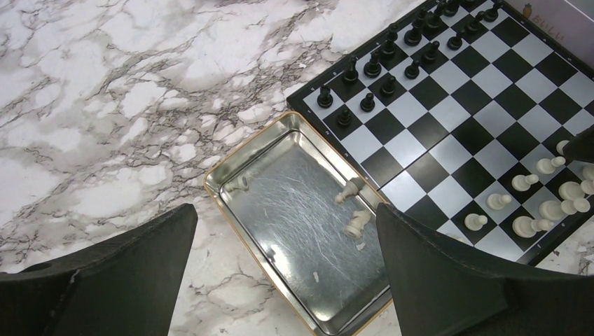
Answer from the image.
Prompt: Is the gap between the fingertips and the silver tray @ (280, 239) smaller than 9cm? Yes or no?
Response: no

Prompt: What's the depth of the board @ (456, 119) in this frame? In cm, please. No need to be exact.
Response: 32cm

Prompt: If the gripper were to line up with the board @ (456, 119), would it shift left or right?
Response: right

